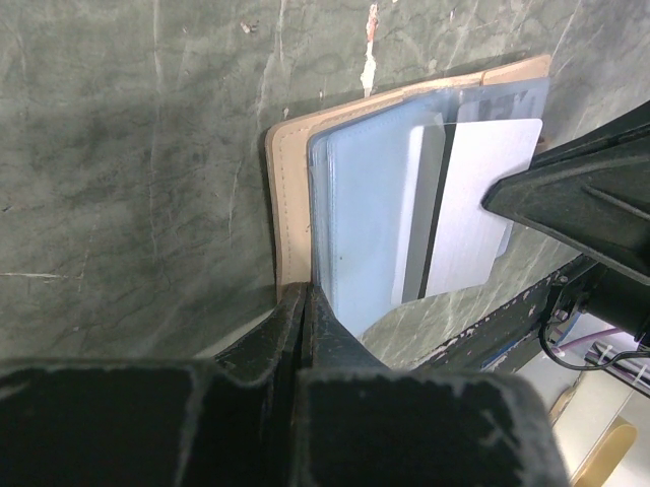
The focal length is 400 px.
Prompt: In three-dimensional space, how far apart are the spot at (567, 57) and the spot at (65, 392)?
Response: 25.7 centimeters.

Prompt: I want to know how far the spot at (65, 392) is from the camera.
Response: 3.3 centimeters.

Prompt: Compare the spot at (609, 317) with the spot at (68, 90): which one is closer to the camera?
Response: The spot at (68, 90).

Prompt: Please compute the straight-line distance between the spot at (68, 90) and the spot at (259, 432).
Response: 7.9 centimeters.

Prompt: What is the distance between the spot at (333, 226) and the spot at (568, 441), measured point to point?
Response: 88.9 centimeters.

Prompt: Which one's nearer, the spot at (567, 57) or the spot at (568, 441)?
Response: The spot at (567, 57).

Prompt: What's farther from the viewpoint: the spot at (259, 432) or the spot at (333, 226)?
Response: The spot at (333, 226).

